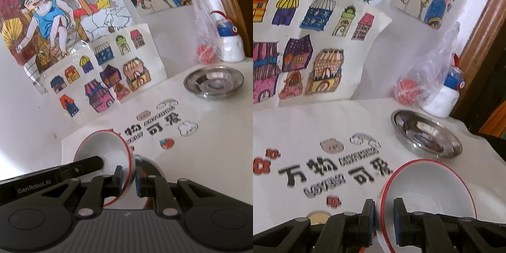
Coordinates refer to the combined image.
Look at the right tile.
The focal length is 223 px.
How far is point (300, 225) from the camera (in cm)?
9.0
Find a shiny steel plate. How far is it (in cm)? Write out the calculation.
Location: (426, 135)
Opposite edges: (391, 118), (458, 154)
Span in the image = sqrt((458 - 391)^2 + (154 - 118)^2) = 76 px
Actual span: about 15.7 cm
Distance from the camera = focal length * actual span / span in the image = 223 * 15.7 / 76 = 46.1 cm
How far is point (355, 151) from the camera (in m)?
0.364
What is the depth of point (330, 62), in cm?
40.5
